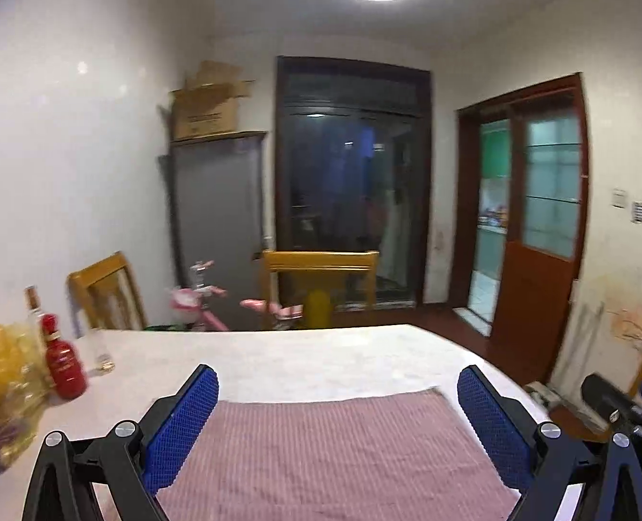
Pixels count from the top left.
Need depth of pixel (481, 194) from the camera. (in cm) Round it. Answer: 271 cm
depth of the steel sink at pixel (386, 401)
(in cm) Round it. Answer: steel sink not found
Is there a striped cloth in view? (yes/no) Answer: yes
